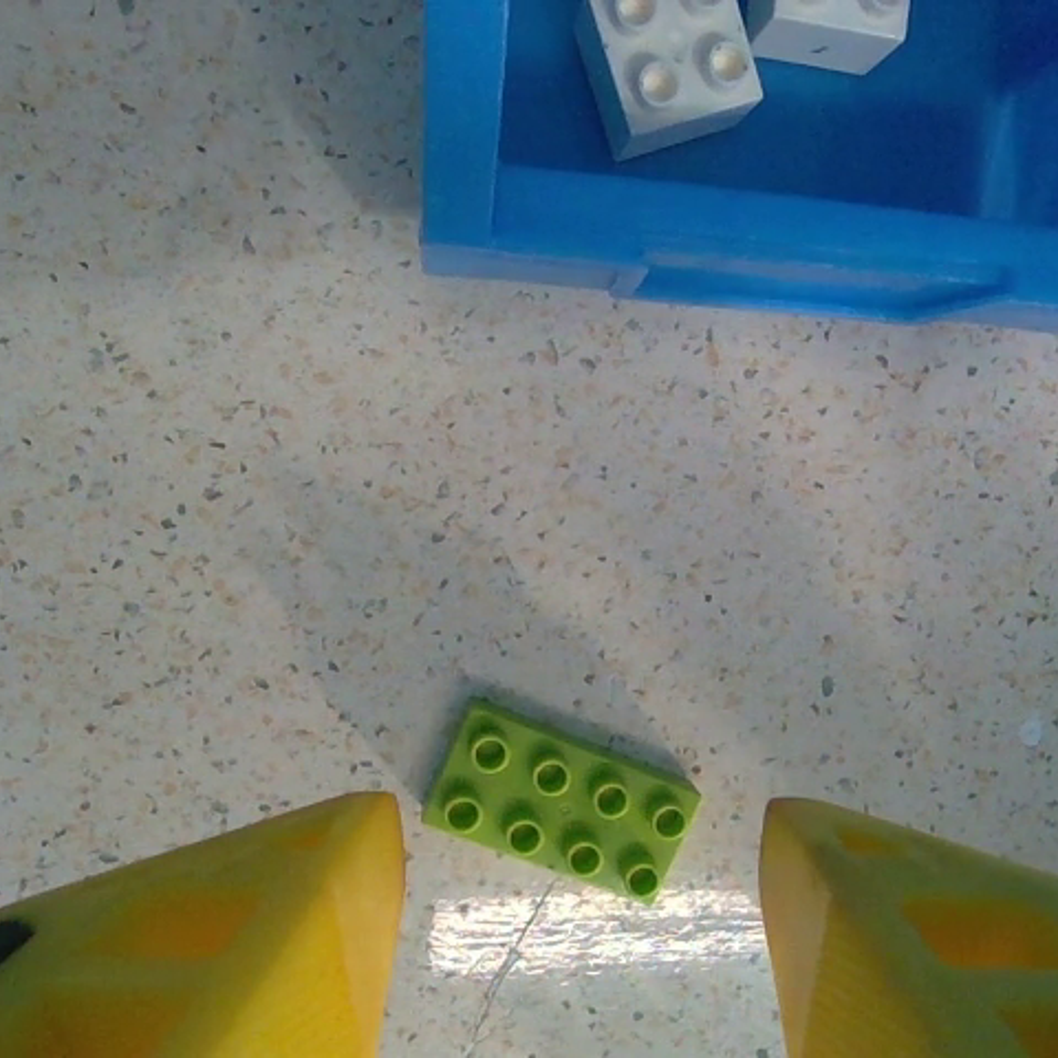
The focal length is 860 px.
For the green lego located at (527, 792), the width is 3cm.
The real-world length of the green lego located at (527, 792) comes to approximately 6cm.
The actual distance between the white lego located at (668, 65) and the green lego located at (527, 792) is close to 17cm.
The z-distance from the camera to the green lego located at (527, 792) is 21cm.
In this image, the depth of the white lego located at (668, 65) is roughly 18cm.
